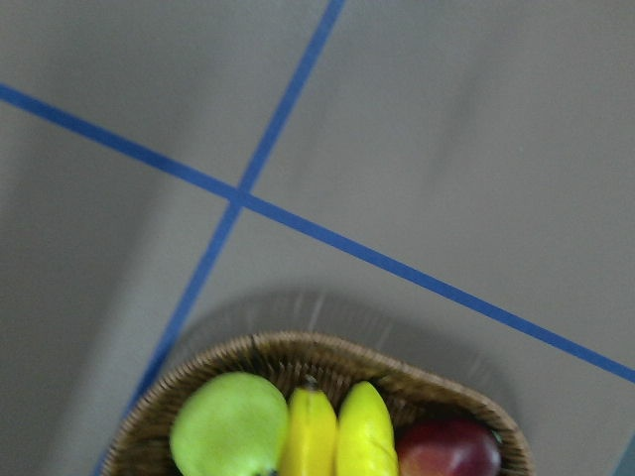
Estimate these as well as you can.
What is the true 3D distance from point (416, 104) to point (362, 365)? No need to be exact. ~19 centimeters
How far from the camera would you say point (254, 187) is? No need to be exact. ~32 centimeters
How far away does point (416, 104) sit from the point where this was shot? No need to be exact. ~33 centimeters
